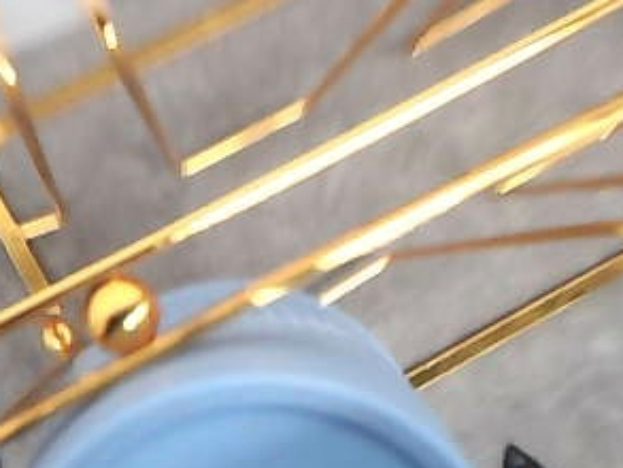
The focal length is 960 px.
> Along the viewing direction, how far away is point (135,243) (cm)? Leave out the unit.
28.6
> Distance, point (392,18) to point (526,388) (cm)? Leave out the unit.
12.2
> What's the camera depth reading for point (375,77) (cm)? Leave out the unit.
30.2
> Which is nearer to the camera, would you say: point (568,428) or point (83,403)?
point (83,403)
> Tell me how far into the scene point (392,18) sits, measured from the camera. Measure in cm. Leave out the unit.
30.3
